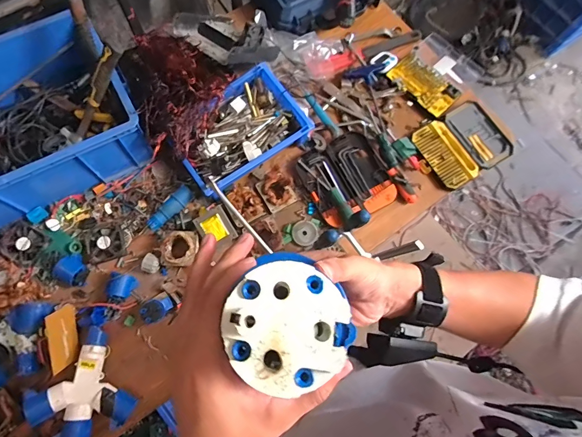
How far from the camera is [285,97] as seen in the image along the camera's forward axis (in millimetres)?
886

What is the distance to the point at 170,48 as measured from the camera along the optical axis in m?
0.756

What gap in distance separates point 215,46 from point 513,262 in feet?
5.470

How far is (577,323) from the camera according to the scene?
34.1cm

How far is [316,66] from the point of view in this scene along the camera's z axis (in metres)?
0.998

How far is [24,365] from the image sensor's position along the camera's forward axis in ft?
2.296

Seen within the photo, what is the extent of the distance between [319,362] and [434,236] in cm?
176.1

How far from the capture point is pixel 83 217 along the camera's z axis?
0.826 m

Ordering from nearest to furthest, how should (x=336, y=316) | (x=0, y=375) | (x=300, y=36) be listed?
(x=336, y=316) < (x=0, y=375) < (x=300, y=36)

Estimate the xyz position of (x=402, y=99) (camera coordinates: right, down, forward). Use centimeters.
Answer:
(31.4, -33.6, 102.7)

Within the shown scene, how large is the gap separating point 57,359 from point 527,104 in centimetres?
263.7

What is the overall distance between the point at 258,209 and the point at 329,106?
0.375 metres

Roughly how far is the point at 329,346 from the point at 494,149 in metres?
1.051

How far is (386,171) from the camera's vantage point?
94.4 cm

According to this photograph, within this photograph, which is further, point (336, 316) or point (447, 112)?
point (447, 112)

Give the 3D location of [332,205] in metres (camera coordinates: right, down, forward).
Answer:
(0.100, -0.033, 0.893)

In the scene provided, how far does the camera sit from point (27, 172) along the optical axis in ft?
2.242

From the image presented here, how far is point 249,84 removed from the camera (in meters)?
0.874

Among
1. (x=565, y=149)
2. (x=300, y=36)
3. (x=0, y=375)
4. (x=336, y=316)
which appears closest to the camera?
(x=336, y=316)

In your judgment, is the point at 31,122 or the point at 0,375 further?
the point at 31,122

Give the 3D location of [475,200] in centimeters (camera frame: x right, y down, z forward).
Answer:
(93.3, -9.2, 186.8)

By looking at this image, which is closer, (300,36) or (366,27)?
(300,36)

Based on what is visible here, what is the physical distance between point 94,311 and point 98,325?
0.106 feet
